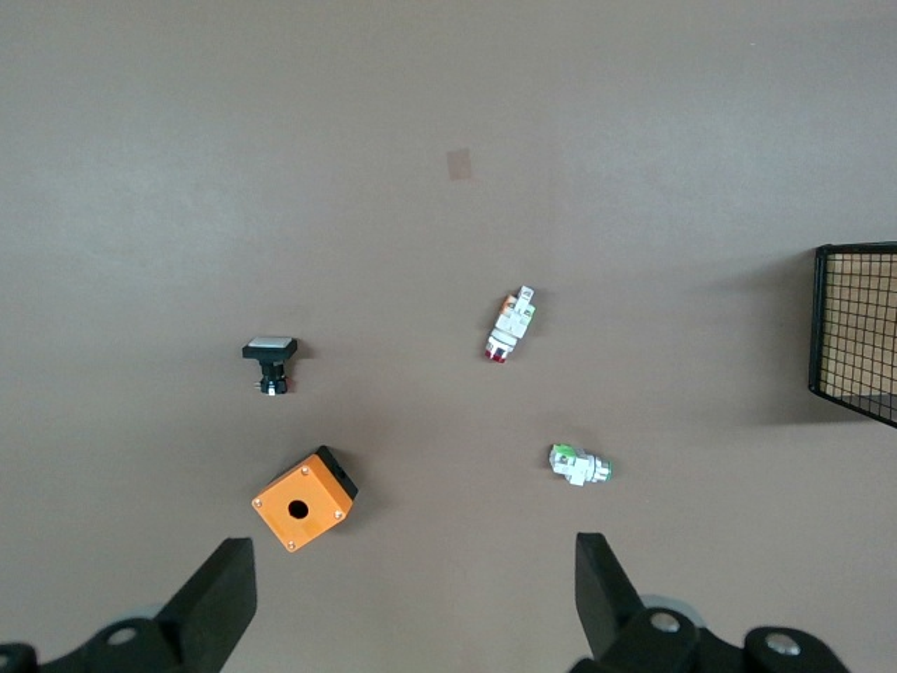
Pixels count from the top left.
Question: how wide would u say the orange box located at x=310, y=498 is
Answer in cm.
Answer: I'd estimate 9.5 cm.

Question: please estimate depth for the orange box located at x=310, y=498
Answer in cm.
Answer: About 56.4 cm.

